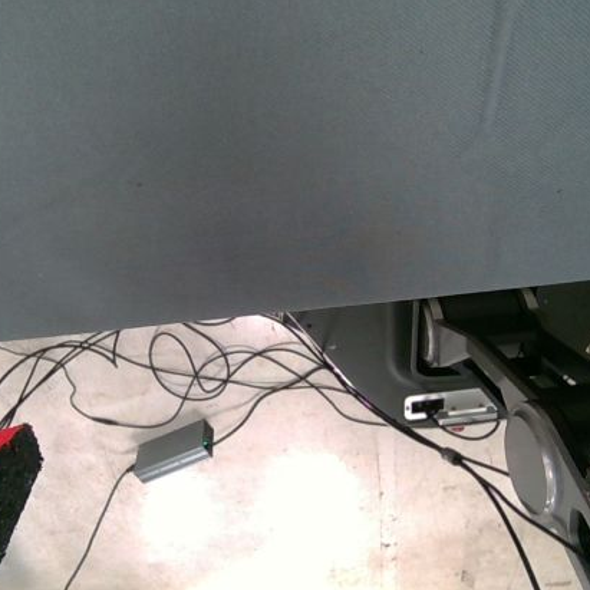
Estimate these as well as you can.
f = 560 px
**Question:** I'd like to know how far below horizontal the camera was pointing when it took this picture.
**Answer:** about 59 degrees

